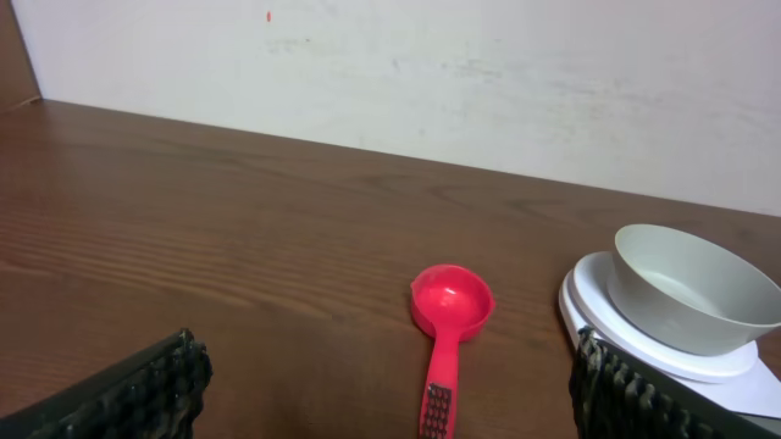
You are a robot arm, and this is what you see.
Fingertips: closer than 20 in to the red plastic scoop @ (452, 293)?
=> yep
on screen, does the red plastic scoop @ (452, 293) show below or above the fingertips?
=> In the camera image, the red plastic scoop @ (452, 293) is above the fingertips.
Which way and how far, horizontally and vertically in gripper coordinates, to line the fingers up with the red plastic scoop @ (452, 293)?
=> It's 5.0 cm right and 13.4 cm down in the gripper's frame.
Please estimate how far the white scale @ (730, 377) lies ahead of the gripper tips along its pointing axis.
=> 13.6 cm ahead.
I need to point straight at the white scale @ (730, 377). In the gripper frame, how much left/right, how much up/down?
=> In the gripper's frame, pointing the fingers straight at the white scale @ (730, 377) calls for a shift of 24.5 cm right and 15.6 cm down.
